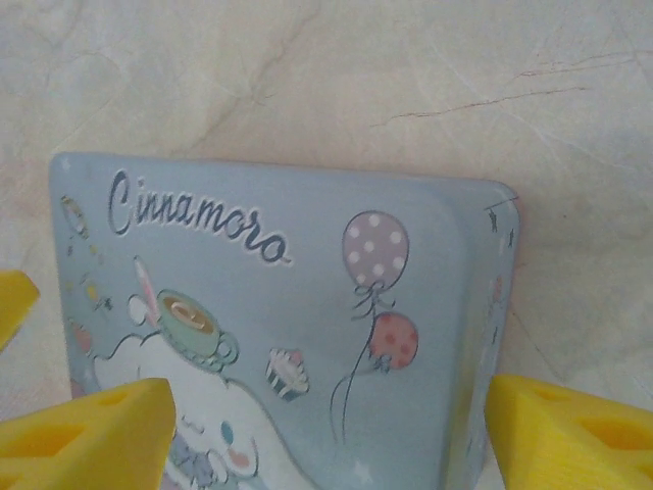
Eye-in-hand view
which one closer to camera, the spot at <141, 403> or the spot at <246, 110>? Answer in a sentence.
It's the spot at <141, 403>.
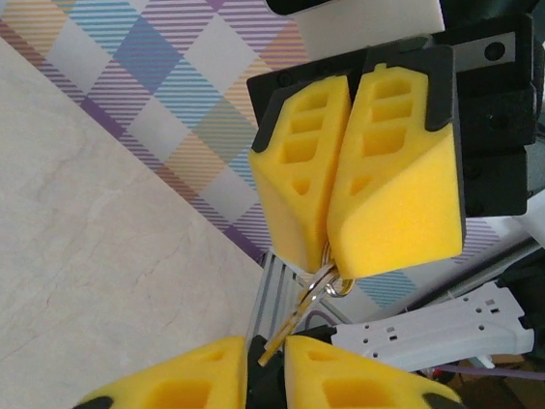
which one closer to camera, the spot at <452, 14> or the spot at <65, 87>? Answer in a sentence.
It's the spot at <452, 14>.
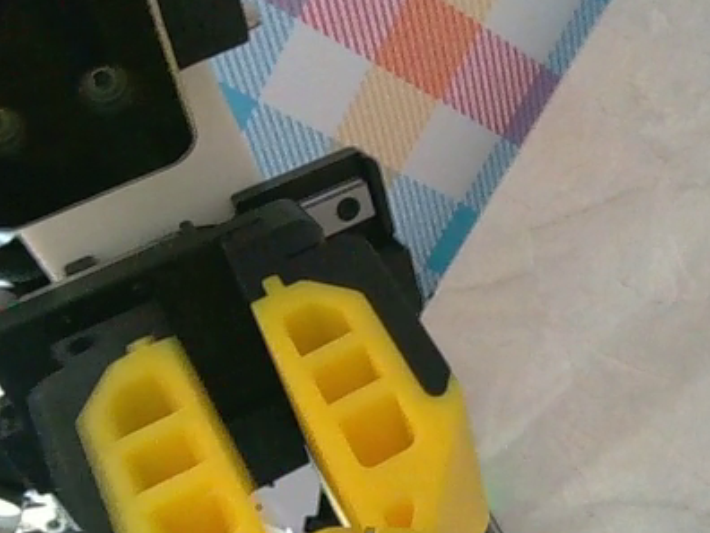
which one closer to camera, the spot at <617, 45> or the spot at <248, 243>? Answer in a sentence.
It's the spot at <248, 243>.
